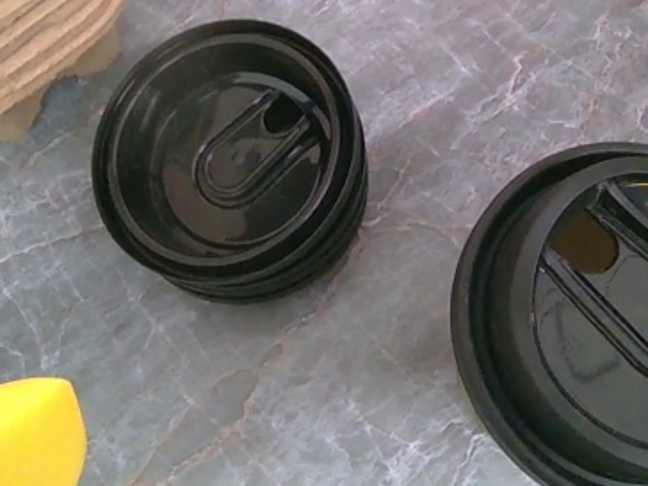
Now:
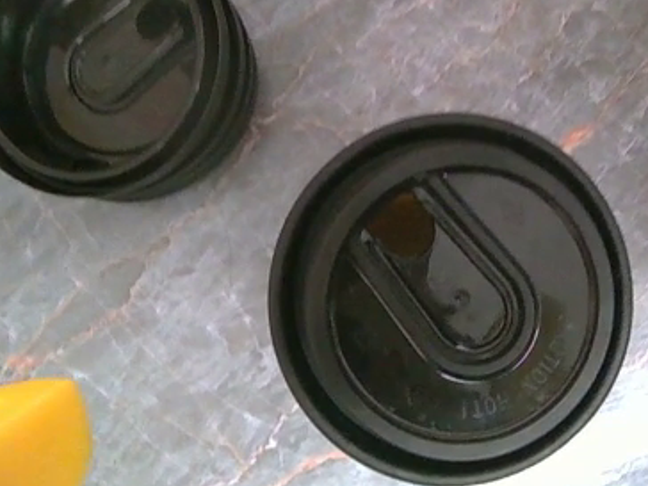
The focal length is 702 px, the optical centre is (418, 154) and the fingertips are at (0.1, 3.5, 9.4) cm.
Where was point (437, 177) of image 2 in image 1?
[615, 185]
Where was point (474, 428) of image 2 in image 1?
out of view
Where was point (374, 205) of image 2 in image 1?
[558, 222]
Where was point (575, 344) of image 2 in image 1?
out of view
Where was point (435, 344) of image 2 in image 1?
[644, 354]
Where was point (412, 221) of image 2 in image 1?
[593, 238]
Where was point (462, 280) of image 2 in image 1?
out of view
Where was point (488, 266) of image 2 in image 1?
out of view
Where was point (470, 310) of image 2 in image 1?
out of view
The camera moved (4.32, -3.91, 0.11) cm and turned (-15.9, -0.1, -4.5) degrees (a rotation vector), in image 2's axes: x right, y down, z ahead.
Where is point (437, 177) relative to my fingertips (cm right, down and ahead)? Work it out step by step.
In image 1: (615, 185)
Lens distortion: small
Without the rotation = (615, 185) rotated by (15.9, 0.1, 4.5) degrees = (626, 3)
Disparity in x = 626 - 437 = 189 px
Pixels from centre = 626 - 418 = 208 px
Depth = (focal length × move right - pixels from centre × move ahead) / disparity = (702 × 4.32 - 208 × 0.11) / 189 = (3032.64 - 22.88) / 189 = 3009.76 / 189 = 15.9 cm
Right of the camera = (x - centre x) × depth / focal length = (437 - 418) × 15.9 / 702 = 0.4 cm
Down from the camera = (y - centre y) × depth / focal length = (177 - 154) × 15.9 / 702 = 0.5 cm
Offset = (right, down, depth) - fingertips = (0.4, 0.5, 15.9) - (0.1, 3.5, 9.4) = (0.3, -3.0, 6.5) cm
Would the fingertips close on that exact spot? no
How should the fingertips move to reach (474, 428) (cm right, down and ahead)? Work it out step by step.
In image 1: out of view, so can't triangulate
Depth ≈ 15.7 cm
Right of the camera = (x - centre x) × depth / focal length = (474 - 418) × 15.7 / 702 = 1.3 cm
Down from the camera = (y - centre y) × depth / focal length = (428 - 154) × 15.7 / 702 = 6.1 cm
Offset = (right, down, depth) - fingertips = (1.3, 6.1, 15.7) - (0.1, 3.5, 9.4) = (1.2, 2.6, 6.3) cm
Would the fingertips close on that exact spot? no
